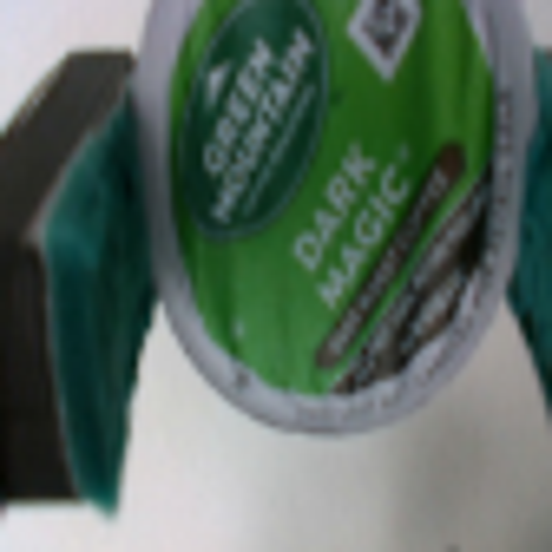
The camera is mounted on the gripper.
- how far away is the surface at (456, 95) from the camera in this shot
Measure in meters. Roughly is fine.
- 0.08 meters.
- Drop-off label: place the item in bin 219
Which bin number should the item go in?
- Bin 219
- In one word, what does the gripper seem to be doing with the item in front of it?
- Holding
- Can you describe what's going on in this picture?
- A coffee pod with a green and silver lid is held up close to the camera, between teal pads at the left and right edges. The pad on the left is backed by a dark block. Behind it all is a plain, pale, blurry background.
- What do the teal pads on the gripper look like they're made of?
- Soft foam or rubber
